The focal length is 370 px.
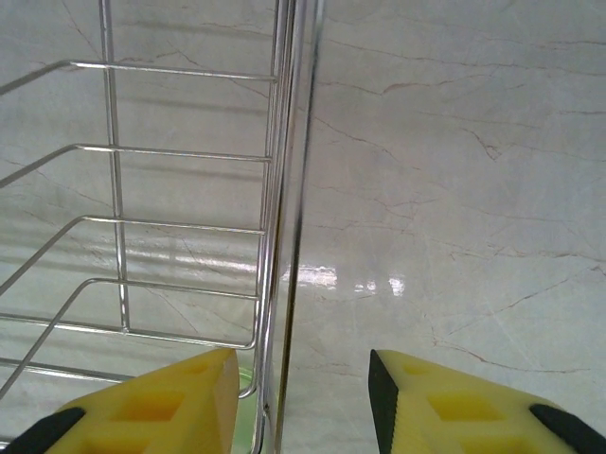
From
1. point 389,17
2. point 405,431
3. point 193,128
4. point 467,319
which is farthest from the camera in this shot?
point 467,319

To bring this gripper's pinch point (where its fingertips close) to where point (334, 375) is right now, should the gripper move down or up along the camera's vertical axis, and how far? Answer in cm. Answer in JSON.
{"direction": "down", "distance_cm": 4.8}

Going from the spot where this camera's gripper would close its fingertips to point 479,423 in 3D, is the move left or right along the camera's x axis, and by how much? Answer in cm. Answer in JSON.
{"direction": "right", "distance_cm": 2.7}

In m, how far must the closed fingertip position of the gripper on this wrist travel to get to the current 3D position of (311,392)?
0.14

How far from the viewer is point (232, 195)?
0.18 meters

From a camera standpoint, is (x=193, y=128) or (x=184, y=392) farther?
(x=193, y=128)

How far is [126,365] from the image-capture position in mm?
217

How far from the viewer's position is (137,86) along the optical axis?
0.17 m

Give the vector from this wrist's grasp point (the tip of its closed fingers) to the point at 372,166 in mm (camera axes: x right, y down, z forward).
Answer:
(32, -63, 77)

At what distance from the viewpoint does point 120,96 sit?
0.548 ft

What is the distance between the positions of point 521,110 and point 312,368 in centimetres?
16.4

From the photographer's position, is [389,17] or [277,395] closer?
[389,17]

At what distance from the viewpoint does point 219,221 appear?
184mm

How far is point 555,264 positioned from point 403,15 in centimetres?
13.5

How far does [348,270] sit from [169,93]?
0.387ft

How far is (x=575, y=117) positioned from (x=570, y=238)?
5.6 cm

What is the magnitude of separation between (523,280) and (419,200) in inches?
2.66

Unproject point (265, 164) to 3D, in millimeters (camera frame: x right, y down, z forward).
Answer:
(-15, -30, 173)

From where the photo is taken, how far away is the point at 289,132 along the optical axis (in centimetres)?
16.7

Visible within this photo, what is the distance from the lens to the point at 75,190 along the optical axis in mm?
184

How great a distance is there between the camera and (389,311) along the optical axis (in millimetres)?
193

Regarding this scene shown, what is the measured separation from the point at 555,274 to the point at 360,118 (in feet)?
0.40

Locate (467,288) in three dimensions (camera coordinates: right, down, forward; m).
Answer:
(0.085, 0.030, 0.186)

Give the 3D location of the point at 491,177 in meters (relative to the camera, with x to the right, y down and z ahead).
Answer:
(0.087, -0.023, 0.167)

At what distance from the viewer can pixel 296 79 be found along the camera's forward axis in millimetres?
160

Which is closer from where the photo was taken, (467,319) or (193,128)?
(193,128)

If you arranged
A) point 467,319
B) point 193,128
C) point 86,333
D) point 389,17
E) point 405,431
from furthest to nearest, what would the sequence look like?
point 86,333 → point 467,319 → point 193,128 → point 389,17 → point 405,431
